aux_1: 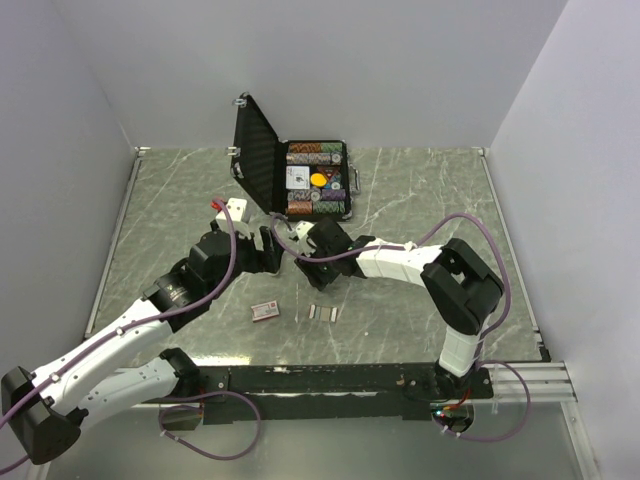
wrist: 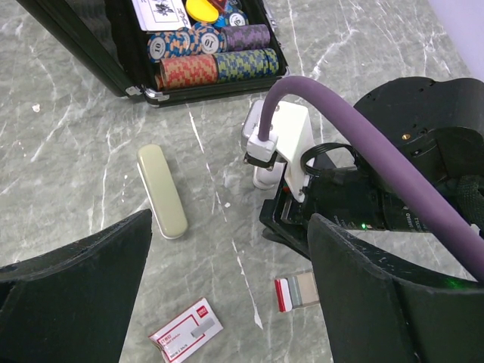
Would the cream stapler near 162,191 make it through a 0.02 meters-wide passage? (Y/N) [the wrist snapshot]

N

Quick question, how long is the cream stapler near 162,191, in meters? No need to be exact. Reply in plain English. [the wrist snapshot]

The real-world length of the cream stapler near 162,191 comes to approximately 0.11 meters.

